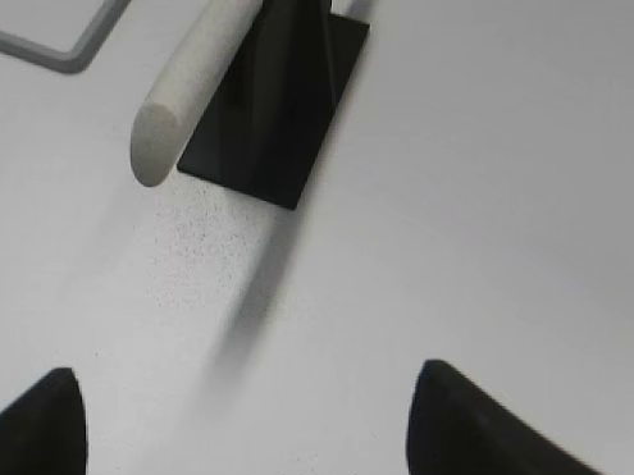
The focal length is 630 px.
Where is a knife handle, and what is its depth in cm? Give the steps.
Pixel: (186, 87)
Endpoints: (162, 70), (212, 97)
Size in the image = sqrt((212 - 162)^2 + (97 - 70)^2) = 57 px
Actual size ≈ 2.1 cm
Depth = focal length * actual size / size in the image = 630 * 2.1 / 57 = 23.2 cm
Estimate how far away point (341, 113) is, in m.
0.419
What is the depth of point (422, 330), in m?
0.358
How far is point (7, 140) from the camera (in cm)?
39.8
